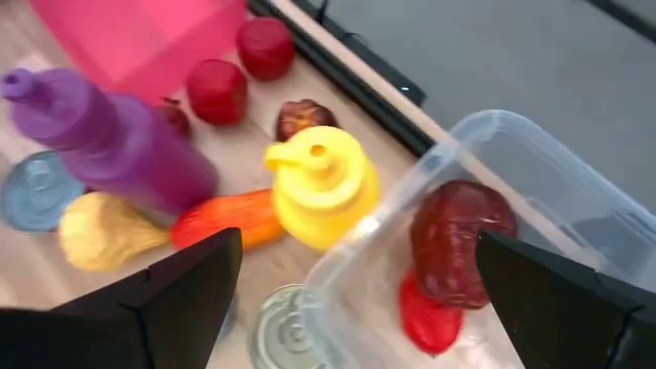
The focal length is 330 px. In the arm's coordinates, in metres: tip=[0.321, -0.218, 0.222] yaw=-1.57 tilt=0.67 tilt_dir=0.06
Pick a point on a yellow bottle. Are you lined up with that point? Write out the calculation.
Yellow bottle: at (326, 185)
Where the gripper would land if it went straight down: (353, 262)
Offset right in the image ≈ -0.014 m
Offset up in the image ≈ 0.034 m
Image right, in the arm's axes = (cos(yaw), sin(yaw)) = (cos(-1.57), sin(-1.57)) = (0.001, -1.000)
Image up, in the arm's axes = (-sin(yaw), cos(yaw)) = (1.000, 0.001)
Move = offset right * image right + offset up * image up = -0.014 * (0.001, -1.000) + 0.034 * (1.000, 0.001) = (0.034, 0.014) m
New position = tip + move = (0.321, -0.218) + (0.034, 0.014) = (0.355, -0.204) m
Length of the move = sqrt(0.034^2 + 0.014^2) = 0.037 m
Lined up (within 0.02 m)? 0.037 >= 0.02, so no
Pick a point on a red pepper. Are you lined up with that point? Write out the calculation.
Red pepper: at (432, 321)
Where the gripper would land if it went straight down: (353, 262)
Offset right in the image ≈ 0.065 m
Offset up in the image ≈ -0.039 m
Image right, in the arm's axes = (cos(yaw), sin(yaw)) = (cos(-1.57), sin(-1.57)) = (0.001, -1.000)
Image up, in the arm's axes = (-sin(yaw), cos(yaw)) = (1.000, 0.001)
Move = offset right * image right + offset up * image up = 0.065 * (0.001, -1.000) + (-0.039) * (1.000, 0.001) = (-0.039, -0.065) m
New position = tip + move = (0.321, -0.218) + (-0.039, -0.065) = (0.282, -0.283) m
Length of the move = sqrt((-0.039)^2 + (-0.065)^2) = 0.076 m
Lined up (within 0.02 m)? 0.076 >= 0.02, so no
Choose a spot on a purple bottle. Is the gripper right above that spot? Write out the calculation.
Purple bottle: at (126, 154)
Where the gripper would land if it went straight down: (353, 262)
Offset right in the image ≈ -0.156 m
Offset up in the image ≈ 0.073 m
Image right, in the arm's axes = (cos(yaw), sin(yaw)) = (cos(-1.57), sin(-1.57)) = (0.001, -1.000)
Image up, in the arm's axes = (-sin(yaw), cos(yaw)) = (1.000, 0.001)
Move = offset right * image right + offset up * image up = -0.156 * (0.001, -1.000) + 0.073 * (1.000, 0.001) = (0.073, 0.156) m
New position = tip + move = (0.321, -0.218) + (0.073, 0.156) = (0.394, -0.062) m
Length of the move = sqrt(0.073^2 + 0.156^2) = 0.172 m
Lined up (within 0.02 m)? 0.172 >= 0.02, so no
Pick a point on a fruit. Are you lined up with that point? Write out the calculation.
Fruit: at (217, 88)
Where the gripper would land if it went straight down: (353, 262)
Offset right in the image ≈ -0.128 m
Offset up in the image ≈ 0.171 m
Image right, in the arm's axes = (cos(yaw), sin(yaw)) = (cos(-1.57), sin(-1.57)) = (0.001, -1.000)
Image up, in the arm's axes = (-sin(yaw), cos(yaw)) = (1.000, 0.001)
Move = offset right * image right + offset up * image up = -0.128 * (0.001, -1.000) + 0.171 * (1.000, 0.001) = (0.171, 0.128) m
New position = tip + move = (0.321, -0.218) + (0.171, 0.128) = (0.492, -0.090) m
Length of the move = sqrt(0.171^2 + 0.128^2) = 0.214 m
Lined up (within 0.02 m)? 0.214 >= 0.02, so no
